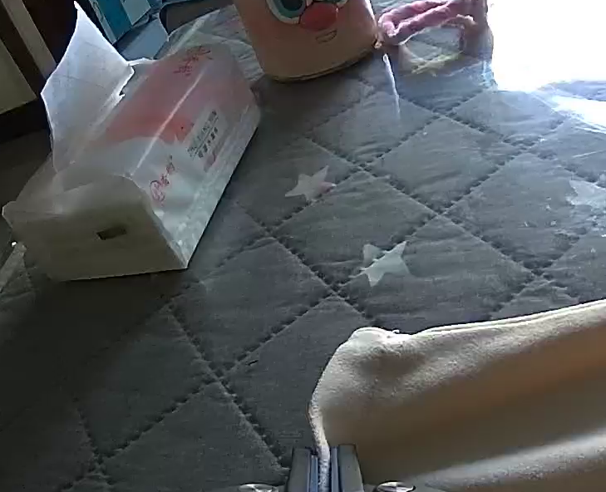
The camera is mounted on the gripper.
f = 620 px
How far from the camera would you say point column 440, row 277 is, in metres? That's 0.217 m.
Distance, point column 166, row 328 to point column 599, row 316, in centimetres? Straight line: 16.5 cm.
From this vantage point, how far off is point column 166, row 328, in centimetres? Roughly 24.6 cm.
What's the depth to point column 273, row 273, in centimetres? About 24.9 cm.
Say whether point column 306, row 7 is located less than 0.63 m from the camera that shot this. yep
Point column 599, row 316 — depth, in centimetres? Its depth is about 15.3 cm.
